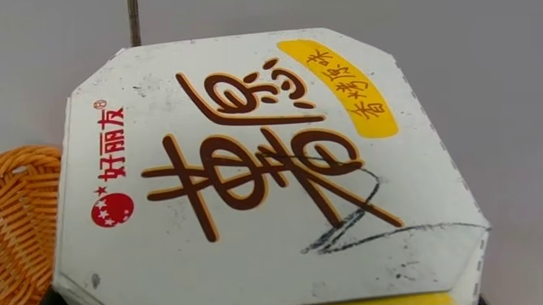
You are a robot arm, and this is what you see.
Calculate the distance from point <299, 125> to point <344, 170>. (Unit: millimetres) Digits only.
12
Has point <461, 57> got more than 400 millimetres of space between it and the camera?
nope
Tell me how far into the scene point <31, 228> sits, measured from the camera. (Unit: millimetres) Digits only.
296
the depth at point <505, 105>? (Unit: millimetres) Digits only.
176
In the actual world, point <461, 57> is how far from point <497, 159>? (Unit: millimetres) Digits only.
43
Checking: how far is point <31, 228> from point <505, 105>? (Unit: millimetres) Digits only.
259
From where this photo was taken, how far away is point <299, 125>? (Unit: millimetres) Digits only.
85
